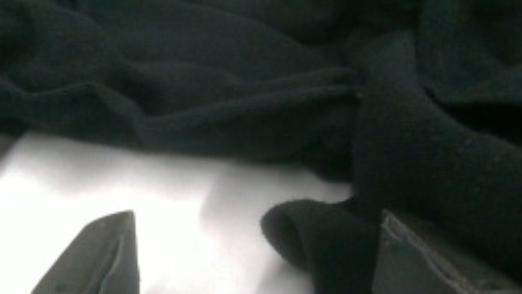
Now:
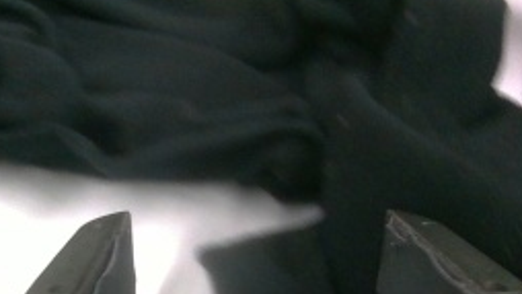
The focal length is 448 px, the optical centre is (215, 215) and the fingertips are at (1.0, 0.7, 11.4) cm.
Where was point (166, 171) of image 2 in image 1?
[202, 146]
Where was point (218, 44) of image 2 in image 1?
[256, 16]
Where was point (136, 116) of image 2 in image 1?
[173, 84]
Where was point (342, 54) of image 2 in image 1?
[382, 24]
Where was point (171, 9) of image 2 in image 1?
out of view
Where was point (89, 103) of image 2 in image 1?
[124, 69]
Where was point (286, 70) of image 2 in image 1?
[328, 45]
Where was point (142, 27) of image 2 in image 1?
out of view
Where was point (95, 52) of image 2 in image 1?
[129, 20]
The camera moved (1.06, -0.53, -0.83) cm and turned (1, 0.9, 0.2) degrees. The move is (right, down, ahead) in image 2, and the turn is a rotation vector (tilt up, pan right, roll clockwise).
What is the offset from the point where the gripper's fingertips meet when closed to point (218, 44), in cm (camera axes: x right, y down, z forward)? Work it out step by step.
Same point in image 1: (256, 16)
Lens distortion: small
With the camera's turn undone = (256, 16) rotated by (-1, -0.9, -0.2) degrees = (248, 25)
Disparity in x = 248 - 218 = 30 px
Pixels from centre = 248 - 215 = 33 px
Depth = (focal length * move right - pixels from centre * move ahead) / disparity = (448 * 1.06 - 33 * (-0.83)) / 30 = (474.88 - (-27.39)) / 30 = 502.27 / 30 = 16.7 cm
Right of the camera = (x - centre x) * depth / focal length = (218 - 215) * 16.7 / 448 = 0.1 cm
Down from the camera = (y - centre y) * depth / focal length = (44 - 215) * 16.7 / 448 = -6.4 cm
From the fingertips = (right, down, depth) - fingertips = (0.1, -6.4, 16.7) - (1.0, 0.7, 11.4) = (-0.9, -7.1, 5.3) cm
Between the fingers? no
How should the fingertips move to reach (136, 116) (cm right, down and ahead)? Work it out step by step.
Same point in image 1: (173, 84)
Lens distortion: small
With the camera's turn undone = (173, 84) rotated by (-1, -0.9, -0.2) degrees = (166, 92)
Disparity in x = 166 - 136 = 30 px
Pixels from centre = 166 - 215 = -49 px
Depth = (focal length * move right - pixels from centre * move ahead) / disparity = (448 * 1.06 - (-49) * (-0.83)) / 30 = (474.88 - 40.67) / 30 = 434.21 / 30 = 14.5 cm
Right of the camera = (x - centre x) * depth / focal length = (136 - 215) * 14.5 / 448 = -2.6 cm
Down from the camera = (y - centre y) * depth / focal length = (116 - 215) * 14.5 / 448 = -3.2 cm
From the fingertips = (right, down, depth) - fingertips = (-2.6, -3.2, 14.5) - (1.0, 0.7, 11.4) = (-3.6, -3.9, 3.1) cm
Between the fingers? no
